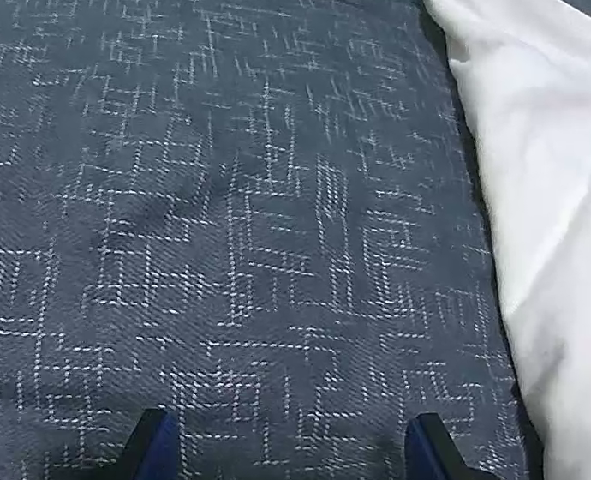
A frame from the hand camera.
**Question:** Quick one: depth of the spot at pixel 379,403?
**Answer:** 16.4cm

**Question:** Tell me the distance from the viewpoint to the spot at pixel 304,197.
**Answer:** 19.2cm

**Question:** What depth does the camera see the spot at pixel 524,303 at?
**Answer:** 19.2cm

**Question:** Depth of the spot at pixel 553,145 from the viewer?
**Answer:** 21.8cm

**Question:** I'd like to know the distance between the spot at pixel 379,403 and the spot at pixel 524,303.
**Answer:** 7.4cm

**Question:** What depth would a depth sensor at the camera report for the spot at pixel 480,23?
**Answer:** 24.8cm

